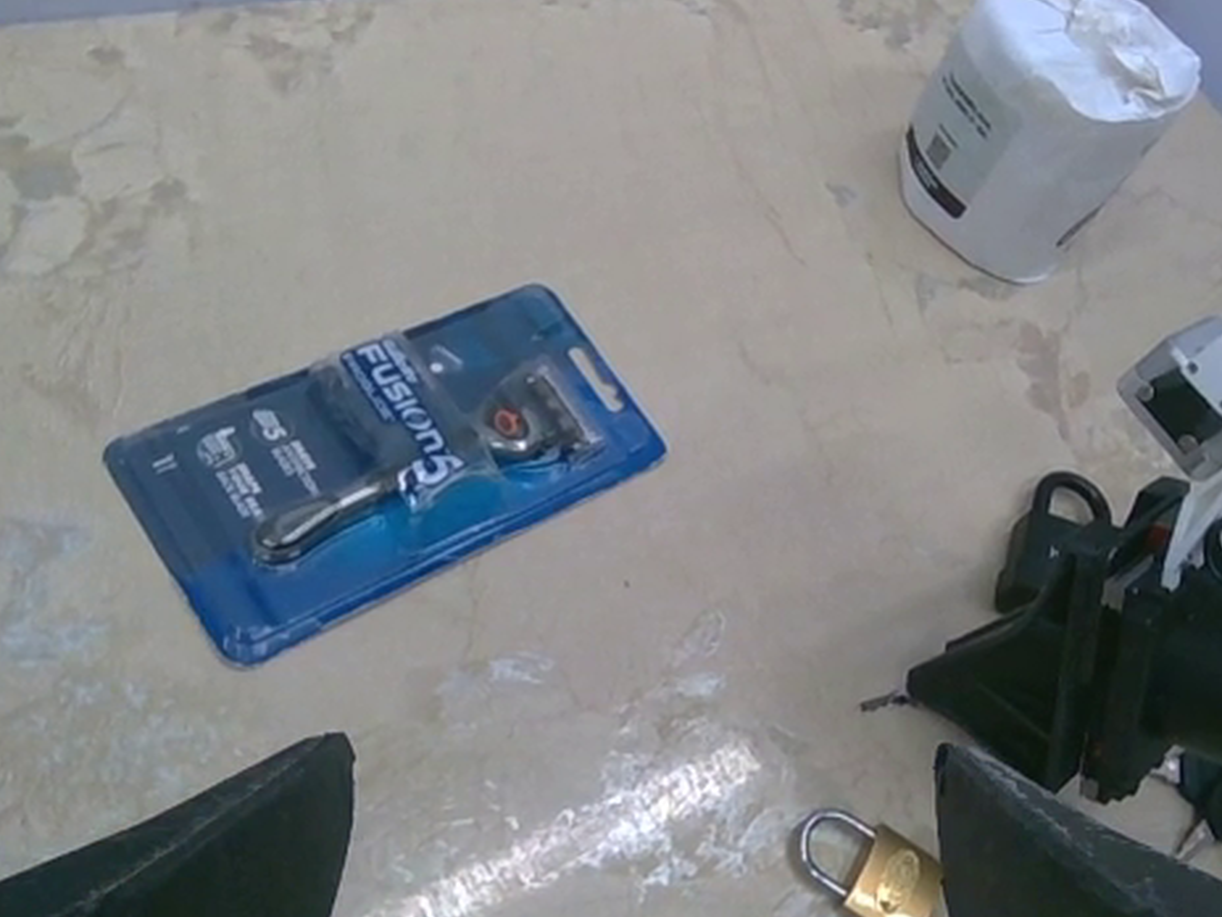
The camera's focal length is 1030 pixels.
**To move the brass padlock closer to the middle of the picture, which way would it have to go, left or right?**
left

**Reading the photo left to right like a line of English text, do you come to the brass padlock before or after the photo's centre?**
after

